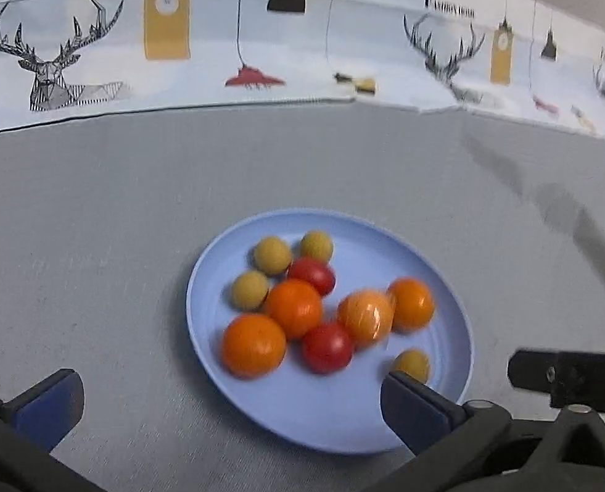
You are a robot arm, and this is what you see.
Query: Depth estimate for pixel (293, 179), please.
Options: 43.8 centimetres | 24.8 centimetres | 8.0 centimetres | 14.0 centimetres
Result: 43.8 centimetres
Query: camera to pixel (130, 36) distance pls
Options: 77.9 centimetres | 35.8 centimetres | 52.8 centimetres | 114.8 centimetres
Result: 52.8 centimetres
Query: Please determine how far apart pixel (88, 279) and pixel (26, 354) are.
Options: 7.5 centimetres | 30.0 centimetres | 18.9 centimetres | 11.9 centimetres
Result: 7.5 centimetres
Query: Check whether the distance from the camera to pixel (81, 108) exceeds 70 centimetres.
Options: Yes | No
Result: No
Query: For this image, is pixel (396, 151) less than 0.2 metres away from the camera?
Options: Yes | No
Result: No
